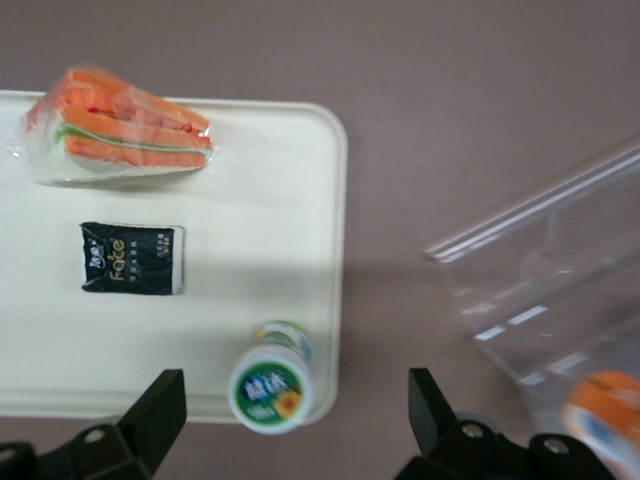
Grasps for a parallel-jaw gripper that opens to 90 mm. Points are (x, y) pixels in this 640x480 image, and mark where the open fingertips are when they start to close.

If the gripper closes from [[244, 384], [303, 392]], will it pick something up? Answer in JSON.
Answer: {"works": false, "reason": "too_narrow"}

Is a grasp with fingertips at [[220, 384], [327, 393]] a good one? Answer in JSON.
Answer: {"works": true}

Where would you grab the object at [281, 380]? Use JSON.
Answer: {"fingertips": [[223, 360], [327, 386]]}

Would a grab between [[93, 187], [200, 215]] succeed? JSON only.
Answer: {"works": false, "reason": "misses"}

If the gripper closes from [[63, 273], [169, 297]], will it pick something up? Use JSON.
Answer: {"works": false, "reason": "finger_hits_object"}

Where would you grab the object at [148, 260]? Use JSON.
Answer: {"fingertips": [[139, 301], [140, 211]]}

